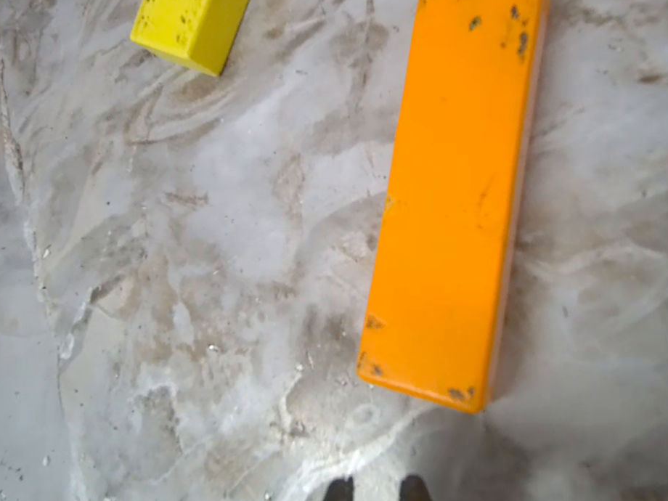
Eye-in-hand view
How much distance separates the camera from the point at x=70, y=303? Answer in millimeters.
Depth: 181 millimeters.
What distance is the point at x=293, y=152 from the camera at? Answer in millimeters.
Estimated at 140 millimeters.
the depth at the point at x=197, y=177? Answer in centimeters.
Around 15.8 centimeters.
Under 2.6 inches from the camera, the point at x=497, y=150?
No
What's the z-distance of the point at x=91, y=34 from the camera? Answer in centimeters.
The point at x=91, y=34 sits about 19.5 centimeters away.
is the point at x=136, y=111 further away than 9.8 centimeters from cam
Yes
